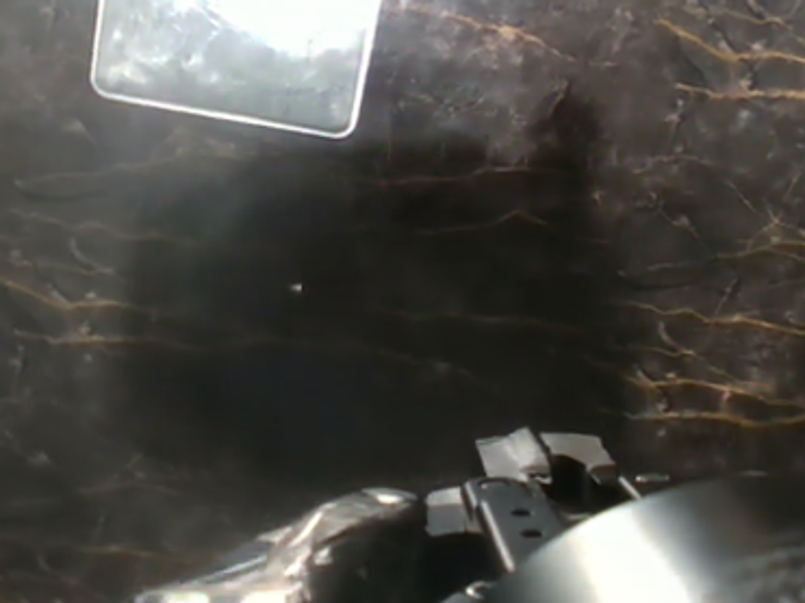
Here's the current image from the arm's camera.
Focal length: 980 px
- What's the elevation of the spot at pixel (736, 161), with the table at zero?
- approximately 0 mm
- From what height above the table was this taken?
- approximately 402 mm
